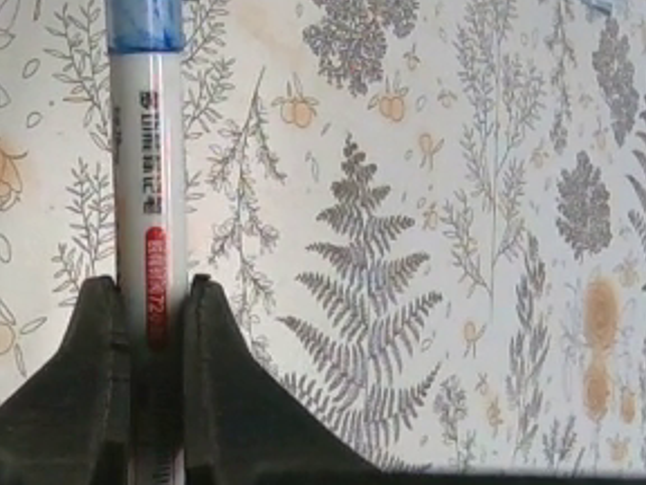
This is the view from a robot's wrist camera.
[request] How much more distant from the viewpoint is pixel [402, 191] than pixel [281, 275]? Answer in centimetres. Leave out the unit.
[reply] 5.7
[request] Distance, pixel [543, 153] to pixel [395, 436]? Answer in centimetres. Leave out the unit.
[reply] 18.2
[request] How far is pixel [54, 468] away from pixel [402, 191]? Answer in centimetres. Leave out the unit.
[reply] 32.0
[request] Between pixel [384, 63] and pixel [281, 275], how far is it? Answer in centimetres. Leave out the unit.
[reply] 11.0
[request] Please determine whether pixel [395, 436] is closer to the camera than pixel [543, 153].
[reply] yes
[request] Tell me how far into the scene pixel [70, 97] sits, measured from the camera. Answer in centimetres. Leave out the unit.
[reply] 26.1
